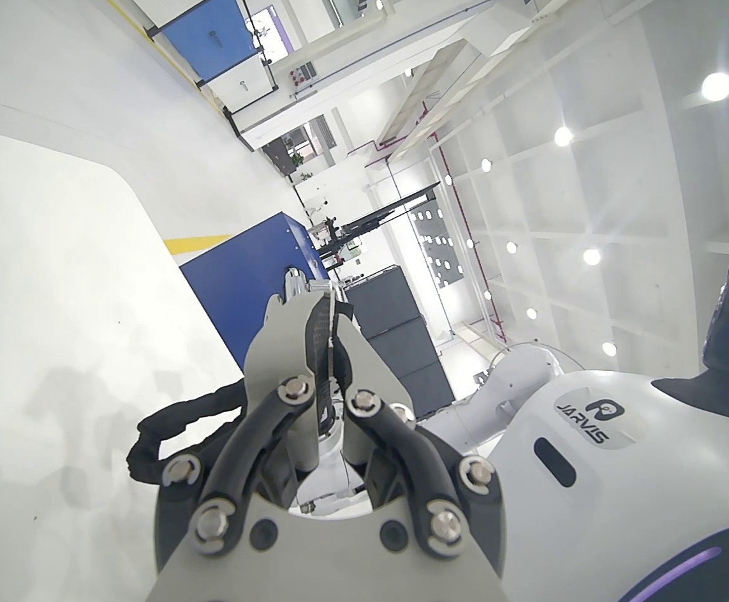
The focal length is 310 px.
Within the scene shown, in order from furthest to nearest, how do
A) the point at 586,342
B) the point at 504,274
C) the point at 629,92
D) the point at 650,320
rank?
1. the point at 504,274
2. the point at 586,342
3. the point at 650,320
4. the point at 629,92

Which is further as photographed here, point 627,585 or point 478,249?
point 478,249

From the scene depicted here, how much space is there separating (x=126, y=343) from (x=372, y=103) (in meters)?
7.914

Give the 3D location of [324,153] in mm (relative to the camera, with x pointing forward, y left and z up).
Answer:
(6876, 883, 3282)

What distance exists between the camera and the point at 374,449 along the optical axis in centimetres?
8.1

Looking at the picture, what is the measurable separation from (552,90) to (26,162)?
600.5cm

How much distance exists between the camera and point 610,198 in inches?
171.65

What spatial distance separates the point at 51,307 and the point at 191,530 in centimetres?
36.6

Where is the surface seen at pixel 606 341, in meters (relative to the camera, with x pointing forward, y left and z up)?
(5.108, -3.902, -0.647)

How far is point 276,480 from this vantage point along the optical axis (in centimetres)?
7.8

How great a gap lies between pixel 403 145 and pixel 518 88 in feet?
8.606

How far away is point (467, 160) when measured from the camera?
6.779 metres

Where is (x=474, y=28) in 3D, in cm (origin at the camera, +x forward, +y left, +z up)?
(448.4, -158.2, 388.8)

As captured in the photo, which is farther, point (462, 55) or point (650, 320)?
point (462, 55)

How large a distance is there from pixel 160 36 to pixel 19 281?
4588mm

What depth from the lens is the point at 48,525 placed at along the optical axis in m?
0.180

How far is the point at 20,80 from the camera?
3.482ft

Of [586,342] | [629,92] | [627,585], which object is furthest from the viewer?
[586,342]

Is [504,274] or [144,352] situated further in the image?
[504,274]

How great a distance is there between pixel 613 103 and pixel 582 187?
109.8cm

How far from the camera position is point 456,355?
6985mm

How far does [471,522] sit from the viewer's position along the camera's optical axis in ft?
0.205

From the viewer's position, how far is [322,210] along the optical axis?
6.947 meters
